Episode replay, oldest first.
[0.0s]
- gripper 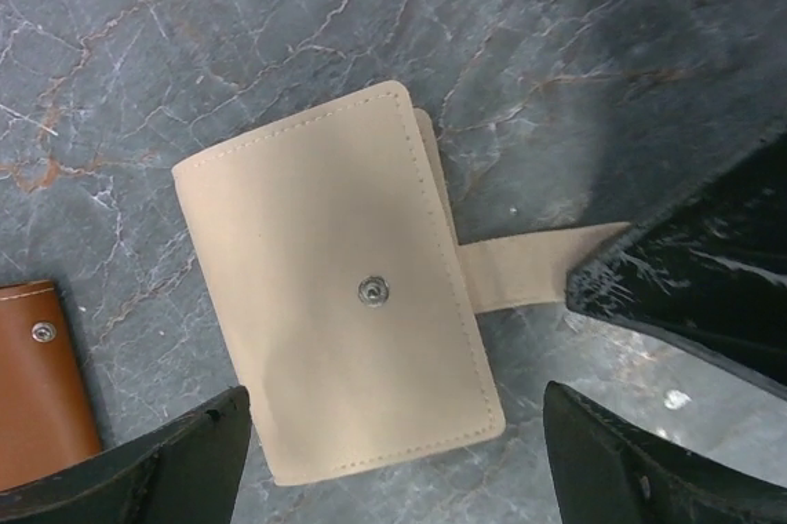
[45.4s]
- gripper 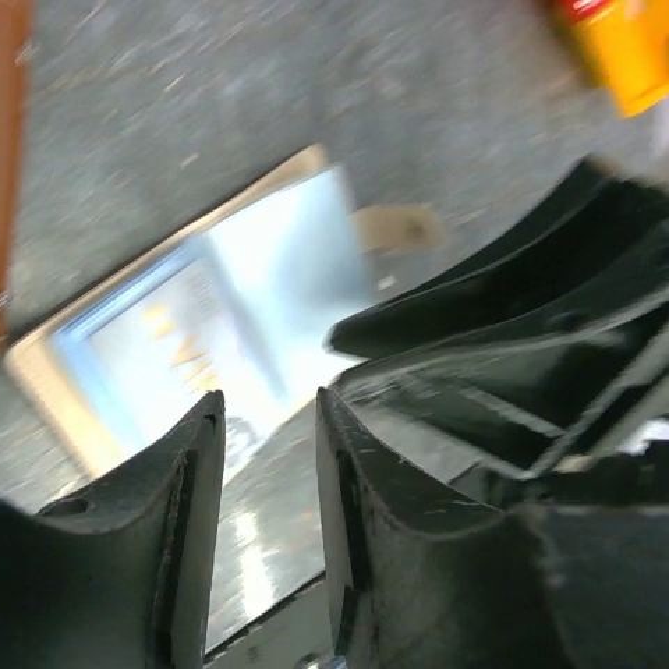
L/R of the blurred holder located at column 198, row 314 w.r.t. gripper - Left.
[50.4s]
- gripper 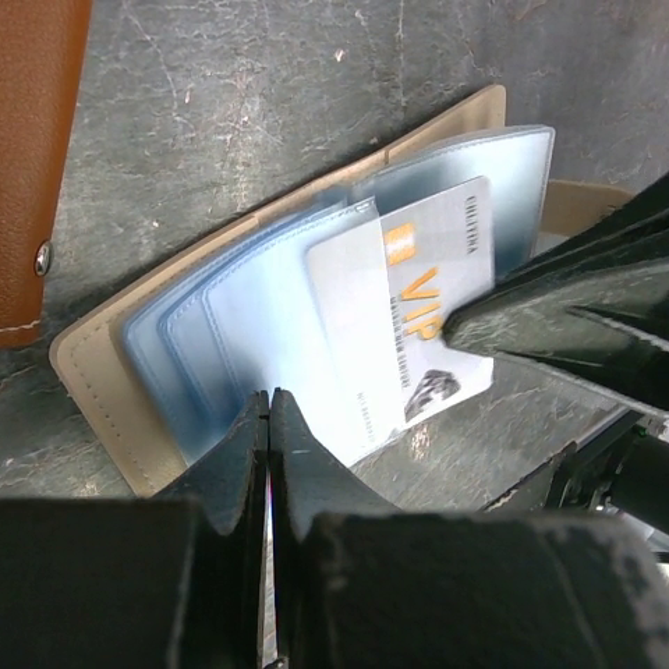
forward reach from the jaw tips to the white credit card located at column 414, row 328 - 3 cm.
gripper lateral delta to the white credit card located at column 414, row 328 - 4 cm to the right.
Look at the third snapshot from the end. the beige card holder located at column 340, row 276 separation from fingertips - 4 cm.
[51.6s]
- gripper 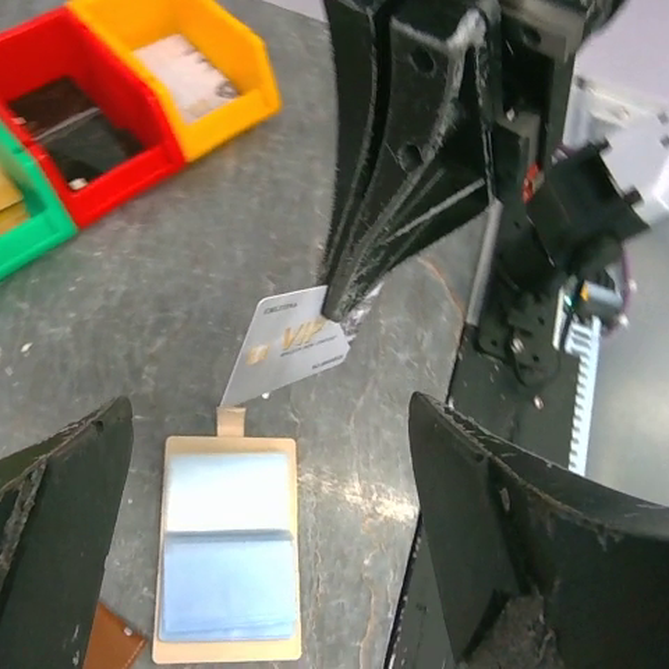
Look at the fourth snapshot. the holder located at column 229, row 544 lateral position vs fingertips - 3 cm to the left.
